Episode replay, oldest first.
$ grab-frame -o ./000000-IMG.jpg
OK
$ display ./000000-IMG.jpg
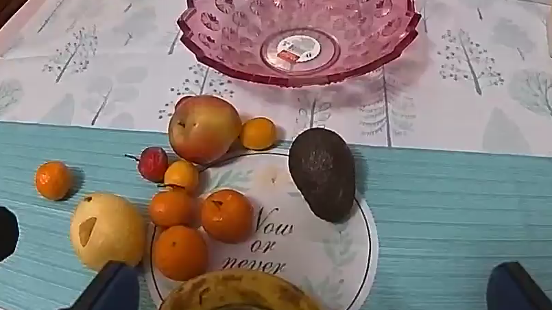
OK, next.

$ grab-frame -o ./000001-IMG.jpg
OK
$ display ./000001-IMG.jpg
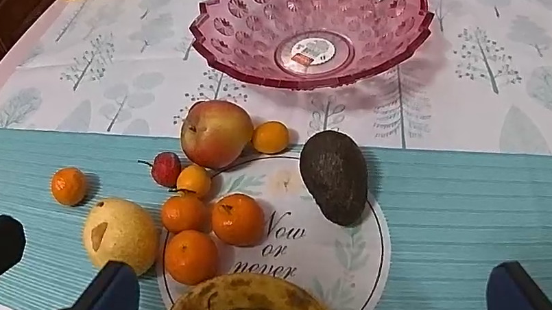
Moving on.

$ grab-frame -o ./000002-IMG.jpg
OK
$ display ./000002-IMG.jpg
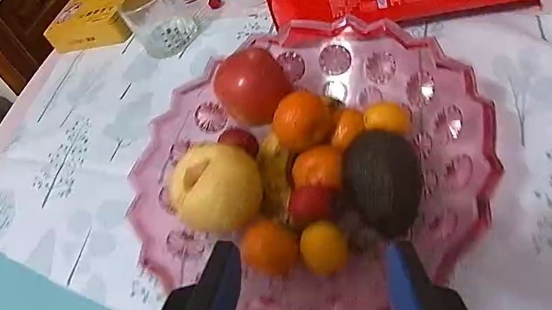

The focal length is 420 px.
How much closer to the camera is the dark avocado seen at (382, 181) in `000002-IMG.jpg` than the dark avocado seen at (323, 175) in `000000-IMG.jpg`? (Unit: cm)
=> 7.4
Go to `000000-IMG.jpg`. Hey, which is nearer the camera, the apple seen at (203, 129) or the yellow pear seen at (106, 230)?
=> yellow pear
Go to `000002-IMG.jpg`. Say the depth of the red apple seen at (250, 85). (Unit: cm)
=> 32.1
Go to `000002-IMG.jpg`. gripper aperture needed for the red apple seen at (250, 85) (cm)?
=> 5.8
